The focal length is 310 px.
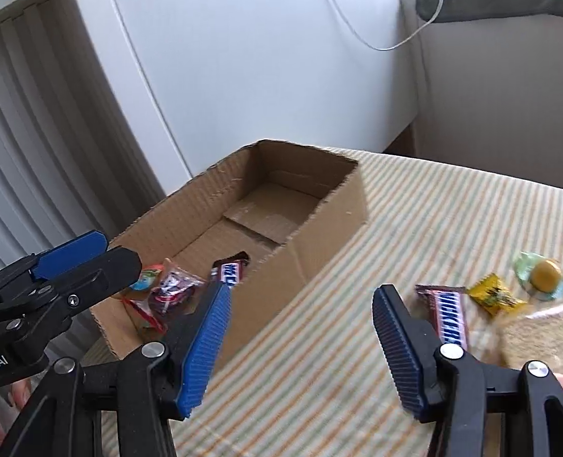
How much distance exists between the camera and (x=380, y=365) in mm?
190

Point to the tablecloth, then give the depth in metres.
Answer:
(399, 423), 0.154 metres

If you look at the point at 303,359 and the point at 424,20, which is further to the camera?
the point at 424,20

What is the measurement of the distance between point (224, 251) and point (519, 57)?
26.59 inches

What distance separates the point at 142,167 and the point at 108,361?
211 mm

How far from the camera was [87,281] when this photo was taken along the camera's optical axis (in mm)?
130

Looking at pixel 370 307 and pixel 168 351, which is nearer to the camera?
pixel 168 351

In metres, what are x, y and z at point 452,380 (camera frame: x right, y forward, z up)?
(0.041, 0.062, -0.038)

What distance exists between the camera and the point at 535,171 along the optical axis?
1.829 ft

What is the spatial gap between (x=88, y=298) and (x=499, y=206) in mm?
334

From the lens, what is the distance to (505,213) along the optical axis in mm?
243

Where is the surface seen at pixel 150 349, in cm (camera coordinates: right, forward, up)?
(-3.7, 7.8, -3.4)

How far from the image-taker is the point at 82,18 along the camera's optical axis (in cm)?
20.1

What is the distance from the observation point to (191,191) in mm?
344

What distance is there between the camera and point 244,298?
0.700 ft

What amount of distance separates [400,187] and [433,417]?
11.59 inches

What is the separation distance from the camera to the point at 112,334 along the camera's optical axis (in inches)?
8.45

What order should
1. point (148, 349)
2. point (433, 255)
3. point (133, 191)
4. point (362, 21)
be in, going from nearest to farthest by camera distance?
point (148, 349)
point (433, 255)
point (133, 191)
point (362, 21)
